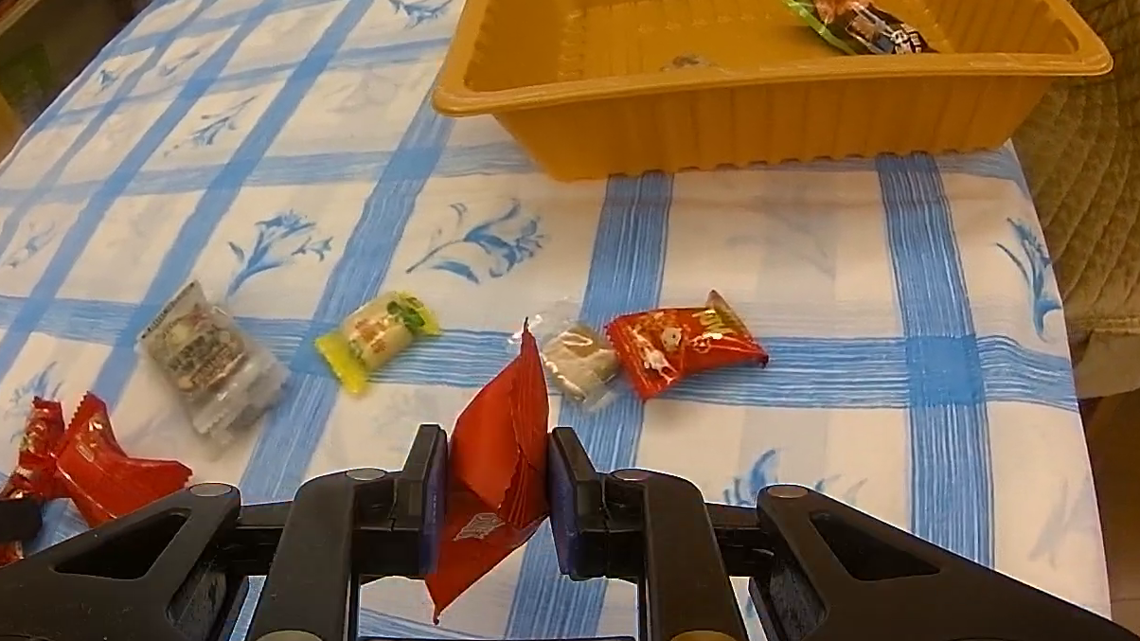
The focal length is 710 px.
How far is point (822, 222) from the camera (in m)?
0.26
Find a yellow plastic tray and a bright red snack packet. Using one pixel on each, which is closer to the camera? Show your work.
Yellow plastic tray: pixel (589, 1), depth ≈ 41.5 cm
Bright red snack packet: pixel (667, 344), depth ≈ 22.7 cm
Depths: 22.7 < 41.5
Answer: bright red snack packet
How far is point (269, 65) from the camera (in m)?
0.50
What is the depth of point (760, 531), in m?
0.08
